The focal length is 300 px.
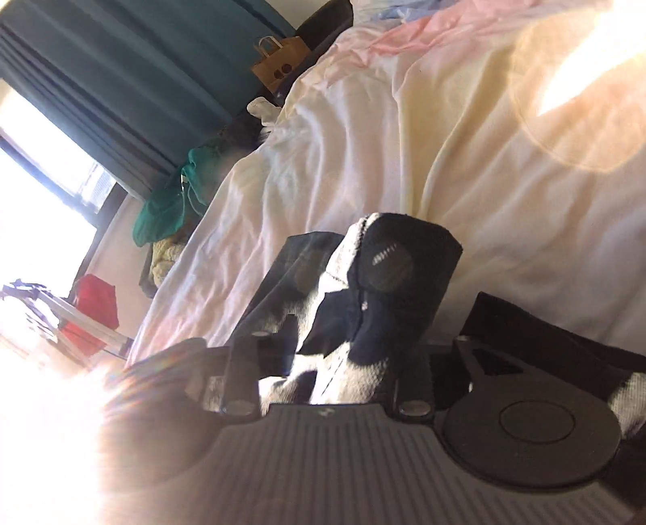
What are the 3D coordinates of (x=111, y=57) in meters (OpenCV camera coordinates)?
(-1.073, -0.958, 0.954)

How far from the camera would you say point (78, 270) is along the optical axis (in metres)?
1.24

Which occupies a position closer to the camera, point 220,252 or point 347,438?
point 347,438

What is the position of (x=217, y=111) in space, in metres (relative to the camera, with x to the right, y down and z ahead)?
(-0.547, -0.688, 1.305)

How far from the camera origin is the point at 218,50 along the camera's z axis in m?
1.25

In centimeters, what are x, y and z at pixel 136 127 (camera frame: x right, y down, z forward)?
(-91.4, -58.7, 113.6)

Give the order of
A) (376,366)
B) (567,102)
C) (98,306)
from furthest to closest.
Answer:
1. (98,306)
2. (567,102)
3. (376,366)

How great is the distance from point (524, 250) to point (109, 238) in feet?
5.46

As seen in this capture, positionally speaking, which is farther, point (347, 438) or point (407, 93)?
point (407, 93)

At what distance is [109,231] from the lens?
124.9 cm

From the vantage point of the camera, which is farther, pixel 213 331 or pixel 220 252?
pixel 220 252

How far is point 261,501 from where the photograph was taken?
33mm

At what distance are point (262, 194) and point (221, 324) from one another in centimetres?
16.0

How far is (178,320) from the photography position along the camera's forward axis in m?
0.33

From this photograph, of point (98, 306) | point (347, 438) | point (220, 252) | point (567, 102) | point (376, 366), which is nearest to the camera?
point (347, 438)

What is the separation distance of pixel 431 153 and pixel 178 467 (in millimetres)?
225

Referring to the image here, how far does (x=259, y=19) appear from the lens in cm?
131.9

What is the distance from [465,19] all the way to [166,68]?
4.632ft

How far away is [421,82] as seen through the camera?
10.37 inches

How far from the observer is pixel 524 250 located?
12.7cm

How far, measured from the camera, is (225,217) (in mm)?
373

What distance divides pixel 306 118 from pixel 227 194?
0.516 feet

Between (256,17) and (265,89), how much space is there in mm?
500
